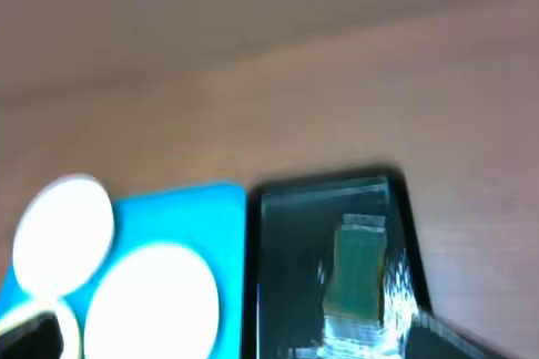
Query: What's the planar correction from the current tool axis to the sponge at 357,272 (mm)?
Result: 130 mm right; 155 mm down
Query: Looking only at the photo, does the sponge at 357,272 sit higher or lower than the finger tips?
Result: higher
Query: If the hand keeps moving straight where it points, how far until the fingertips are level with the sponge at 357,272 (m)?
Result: 0.239 m
